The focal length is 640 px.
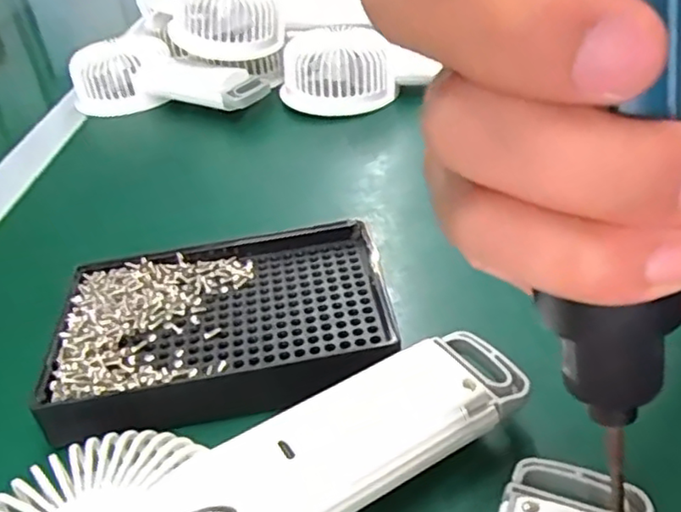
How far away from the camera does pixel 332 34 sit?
47.5cm

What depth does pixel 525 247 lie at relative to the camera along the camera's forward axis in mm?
113

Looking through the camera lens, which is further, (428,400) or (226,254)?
(226,254)

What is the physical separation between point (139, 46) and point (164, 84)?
52 millimetres

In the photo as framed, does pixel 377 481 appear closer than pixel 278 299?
Yes

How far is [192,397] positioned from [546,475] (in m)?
0.125

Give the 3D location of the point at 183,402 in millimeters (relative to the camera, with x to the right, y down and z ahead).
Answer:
(-58, 54, 234)

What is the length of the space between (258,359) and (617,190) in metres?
0.174

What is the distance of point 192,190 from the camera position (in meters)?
0.477

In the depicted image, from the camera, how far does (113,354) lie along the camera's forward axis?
25.6cm

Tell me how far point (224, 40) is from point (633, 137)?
41.1 cm

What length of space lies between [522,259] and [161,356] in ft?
0.593

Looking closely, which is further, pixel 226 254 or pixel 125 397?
pixel 226 254

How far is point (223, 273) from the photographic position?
294 millimetres

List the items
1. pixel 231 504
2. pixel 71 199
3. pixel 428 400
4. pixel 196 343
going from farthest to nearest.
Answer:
pixel 71 199, pixel 196 343, pixel 428 400, pixel 231 504

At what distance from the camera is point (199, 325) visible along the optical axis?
269 mm

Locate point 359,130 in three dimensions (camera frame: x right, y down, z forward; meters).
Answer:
(0.014, -0.089, 0.455)

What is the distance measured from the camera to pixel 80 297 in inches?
11.06

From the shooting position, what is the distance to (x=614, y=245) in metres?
0.107

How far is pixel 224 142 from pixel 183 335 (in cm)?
23.5

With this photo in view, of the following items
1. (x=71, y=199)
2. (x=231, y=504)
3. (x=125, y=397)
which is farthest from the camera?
(x=71, y=199)

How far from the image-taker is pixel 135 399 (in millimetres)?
230

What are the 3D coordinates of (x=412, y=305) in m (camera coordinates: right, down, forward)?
(0.034, 0.023, 0.300)
